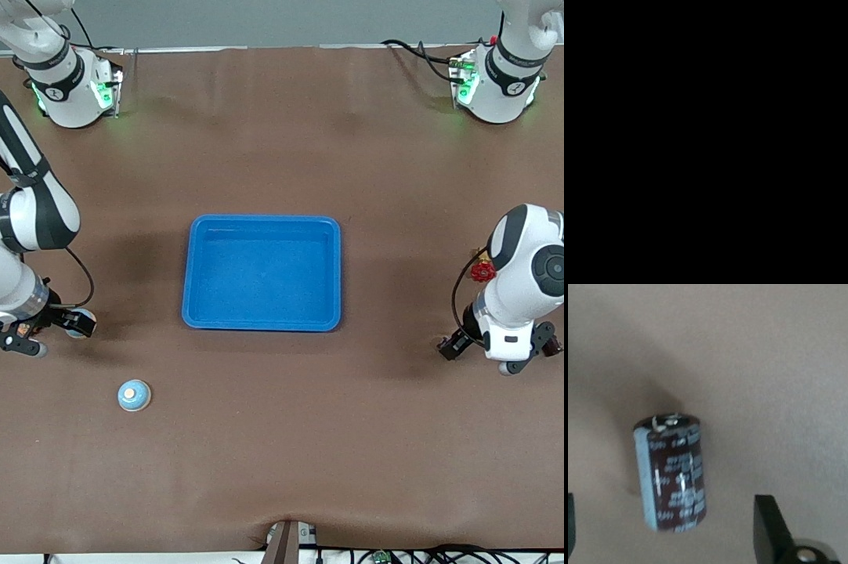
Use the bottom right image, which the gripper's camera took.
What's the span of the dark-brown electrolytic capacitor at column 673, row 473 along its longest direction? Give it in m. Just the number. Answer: 0.052
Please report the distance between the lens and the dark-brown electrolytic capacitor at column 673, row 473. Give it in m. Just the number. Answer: 0.176
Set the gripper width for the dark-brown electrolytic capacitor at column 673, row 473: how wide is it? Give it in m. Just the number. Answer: 0.029
